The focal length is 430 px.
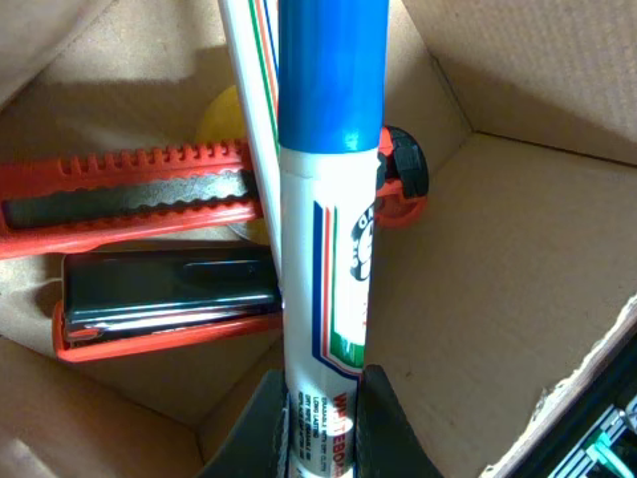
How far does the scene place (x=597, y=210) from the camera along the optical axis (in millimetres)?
137

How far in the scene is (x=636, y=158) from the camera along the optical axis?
0.13 metres

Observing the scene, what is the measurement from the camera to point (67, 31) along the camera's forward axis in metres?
0.11

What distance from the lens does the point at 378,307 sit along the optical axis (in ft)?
0.56

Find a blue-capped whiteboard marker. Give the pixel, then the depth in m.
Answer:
(331,252), 0.064 m

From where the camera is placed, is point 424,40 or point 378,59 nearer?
point 378,59

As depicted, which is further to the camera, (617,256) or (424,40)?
(424,40)

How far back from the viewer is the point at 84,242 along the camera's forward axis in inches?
4.35

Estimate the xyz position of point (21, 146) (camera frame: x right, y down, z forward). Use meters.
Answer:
(-0.088, -0.027, 0.125)

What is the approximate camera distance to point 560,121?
0.481ft

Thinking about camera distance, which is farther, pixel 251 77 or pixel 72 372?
pixel 72 372

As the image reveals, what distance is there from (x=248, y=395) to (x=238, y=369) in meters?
0.01

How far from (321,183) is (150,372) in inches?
5.59

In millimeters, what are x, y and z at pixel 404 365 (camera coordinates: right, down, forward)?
(29, 44, 149)

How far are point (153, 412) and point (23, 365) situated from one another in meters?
0.06

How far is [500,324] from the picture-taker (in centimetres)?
13.6

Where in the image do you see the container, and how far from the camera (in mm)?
(523,252), 145 mm

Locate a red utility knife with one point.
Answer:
(86, 203)

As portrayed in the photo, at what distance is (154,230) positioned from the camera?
11.6 centimetres

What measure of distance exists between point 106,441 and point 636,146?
19.3 cm
